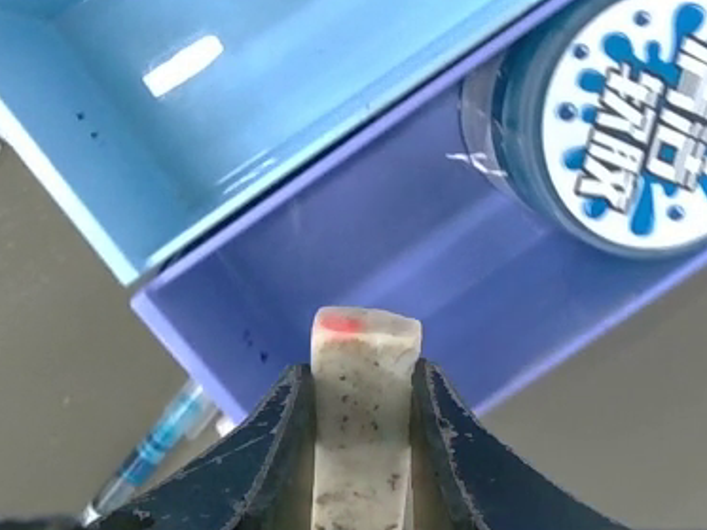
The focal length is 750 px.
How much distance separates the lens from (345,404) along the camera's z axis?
0.141 m

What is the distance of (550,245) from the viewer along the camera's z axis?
0.238 meters

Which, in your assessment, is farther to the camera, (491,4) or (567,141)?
(491,4)

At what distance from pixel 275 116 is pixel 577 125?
0.332 feet

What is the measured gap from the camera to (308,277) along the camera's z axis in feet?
0.800

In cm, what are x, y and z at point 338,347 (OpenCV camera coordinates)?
(-0.3, 1.5, 13.8)

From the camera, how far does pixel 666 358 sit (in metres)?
0.256

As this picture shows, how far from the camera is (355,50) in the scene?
230 mm

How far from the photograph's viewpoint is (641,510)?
0.268 meters

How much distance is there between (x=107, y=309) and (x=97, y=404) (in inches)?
1.32

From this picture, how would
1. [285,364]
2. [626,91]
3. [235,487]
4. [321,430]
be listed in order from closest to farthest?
[235,487]
[321,430]
[626,91]
[285,364]

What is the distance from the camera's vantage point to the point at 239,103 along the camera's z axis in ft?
0.762

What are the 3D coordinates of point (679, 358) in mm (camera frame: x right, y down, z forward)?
(115, 33, 256)

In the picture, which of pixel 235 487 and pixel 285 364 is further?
pixel 285 364

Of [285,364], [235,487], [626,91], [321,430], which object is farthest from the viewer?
[285,364]

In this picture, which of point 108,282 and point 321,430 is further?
point 108,282

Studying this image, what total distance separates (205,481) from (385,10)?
176mm

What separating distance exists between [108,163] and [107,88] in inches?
1.74

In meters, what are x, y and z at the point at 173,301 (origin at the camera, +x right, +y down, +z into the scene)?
(-0.042, 0.009, 0.177)

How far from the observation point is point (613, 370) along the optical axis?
0.256 metres

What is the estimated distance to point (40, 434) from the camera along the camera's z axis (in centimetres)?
25.4

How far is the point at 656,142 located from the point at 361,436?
96 millimetres

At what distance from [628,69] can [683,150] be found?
0.078 feet
